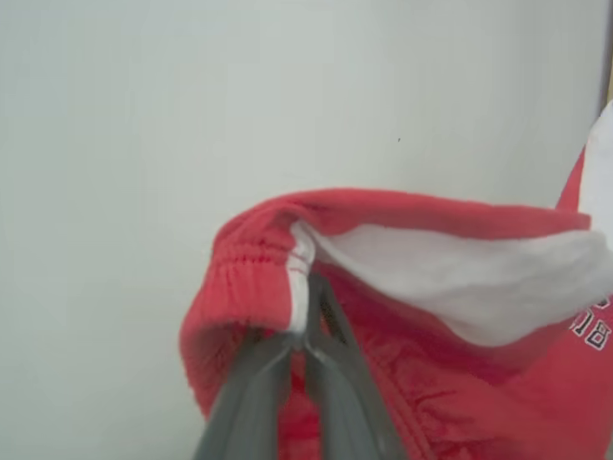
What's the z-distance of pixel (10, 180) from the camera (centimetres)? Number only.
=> 33
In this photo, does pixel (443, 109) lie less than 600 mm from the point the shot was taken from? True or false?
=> False.
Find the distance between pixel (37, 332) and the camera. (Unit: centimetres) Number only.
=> 35
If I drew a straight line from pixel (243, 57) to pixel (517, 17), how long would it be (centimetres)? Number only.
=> 70
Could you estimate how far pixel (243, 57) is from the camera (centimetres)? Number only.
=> 47
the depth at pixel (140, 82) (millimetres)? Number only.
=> 398
